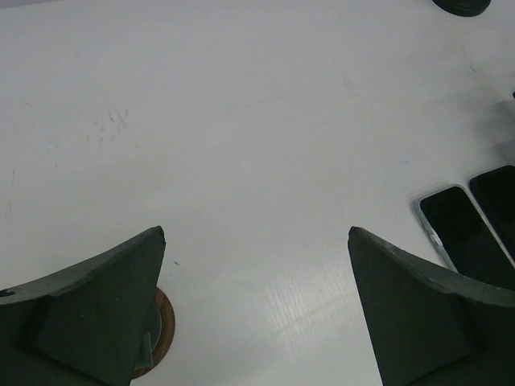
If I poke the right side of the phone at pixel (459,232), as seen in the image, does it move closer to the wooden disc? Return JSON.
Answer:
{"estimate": "yes"}
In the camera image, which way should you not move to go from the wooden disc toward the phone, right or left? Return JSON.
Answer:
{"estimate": "left"}
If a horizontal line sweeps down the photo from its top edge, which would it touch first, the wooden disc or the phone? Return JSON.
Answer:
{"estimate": "the phone"}
